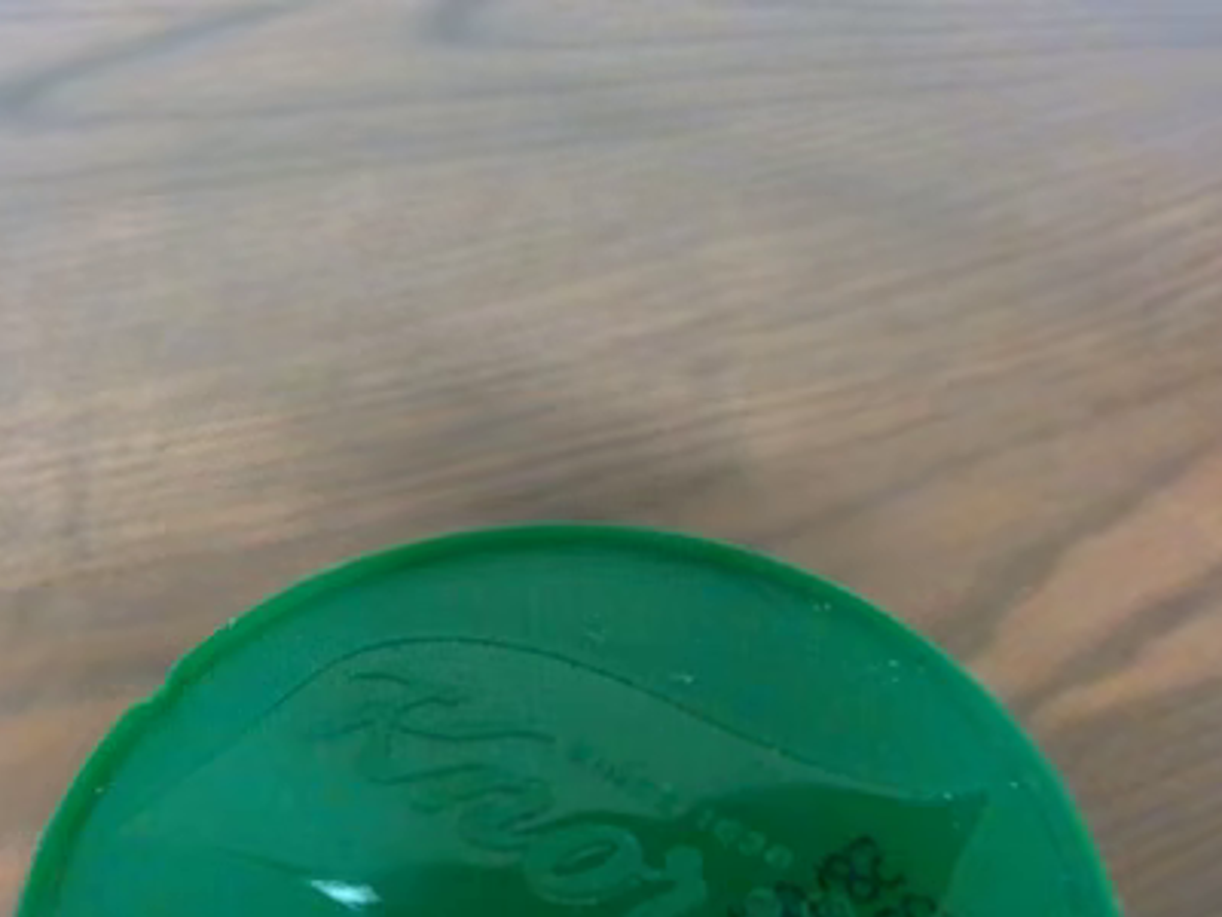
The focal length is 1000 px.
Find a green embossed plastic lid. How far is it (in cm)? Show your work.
Location: (566, 820)
Edges: (56, 813), (1073, 813)
Size in pixels = 1073 - 56 = 1017 px
True size ≈ 6.6 cm
Distance = focal length × true size / size in pixels = 1000 × 6.6 / 1017 = 6.5 cm
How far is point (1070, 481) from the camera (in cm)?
21.5
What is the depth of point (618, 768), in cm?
6.6
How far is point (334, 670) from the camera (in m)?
0.070
